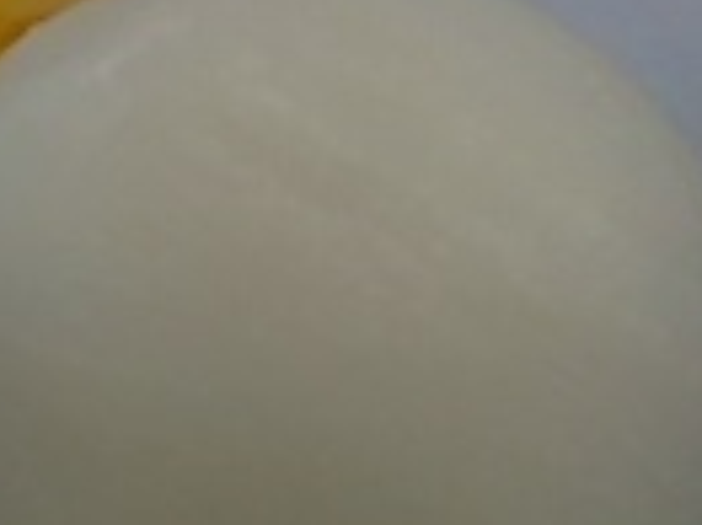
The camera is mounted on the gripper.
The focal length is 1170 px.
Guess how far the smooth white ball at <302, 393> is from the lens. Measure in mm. It's 73 mm away.
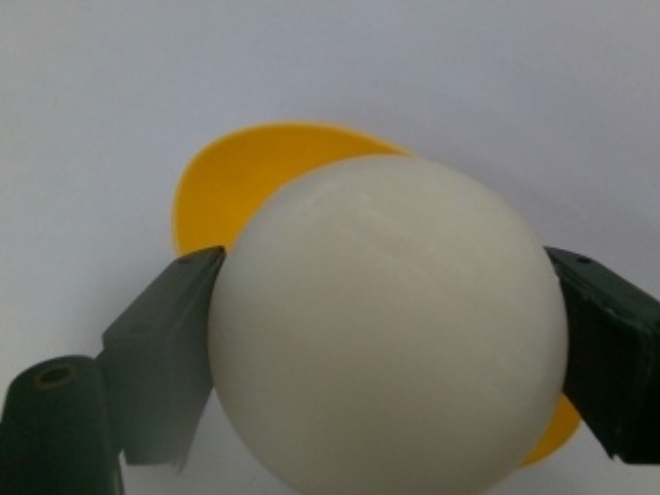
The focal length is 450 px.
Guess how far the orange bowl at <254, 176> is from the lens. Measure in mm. It's 150 mm away.
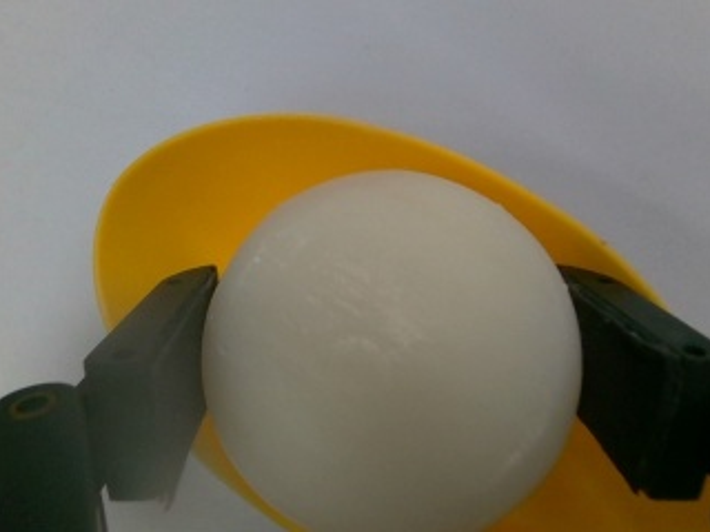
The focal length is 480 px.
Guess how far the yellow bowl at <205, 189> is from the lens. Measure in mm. It's 116 mm away.
